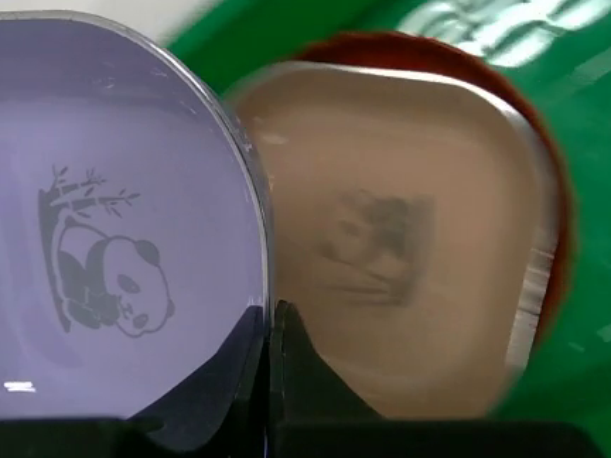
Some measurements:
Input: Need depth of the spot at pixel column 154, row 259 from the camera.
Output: 17.4 cm
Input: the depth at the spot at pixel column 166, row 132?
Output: 16.2 cm
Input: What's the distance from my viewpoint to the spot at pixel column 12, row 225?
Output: 18.4 cm
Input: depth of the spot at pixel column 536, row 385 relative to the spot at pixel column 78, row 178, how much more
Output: 7.5 cm
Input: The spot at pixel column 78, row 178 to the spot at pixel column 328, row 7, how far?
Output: 13.9 cm
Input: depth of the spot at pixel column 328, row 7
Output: 25.0 cm
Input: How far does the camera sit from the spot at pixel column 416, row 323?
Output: 23.5 cm
